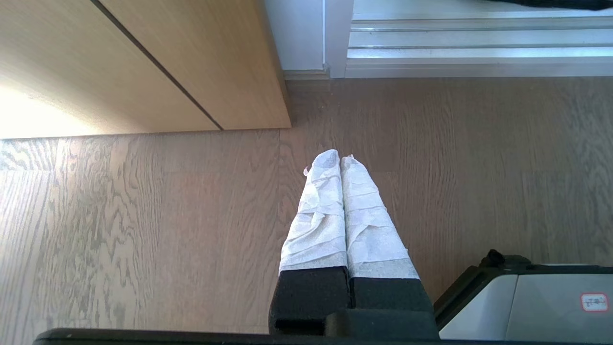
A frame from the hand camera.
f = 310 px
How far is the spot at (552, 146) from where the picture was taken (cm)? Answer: 67.6
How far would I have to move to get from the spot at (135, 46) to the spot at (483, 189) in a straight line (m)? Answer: 0.683
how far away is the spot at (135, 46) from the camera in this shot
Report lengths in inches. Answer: 15.0
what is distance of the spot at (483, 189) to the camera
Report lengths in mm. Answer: 666
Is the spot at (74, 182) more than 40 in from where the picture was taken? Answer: no
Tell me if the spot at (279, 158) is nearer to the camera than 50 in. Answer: yes
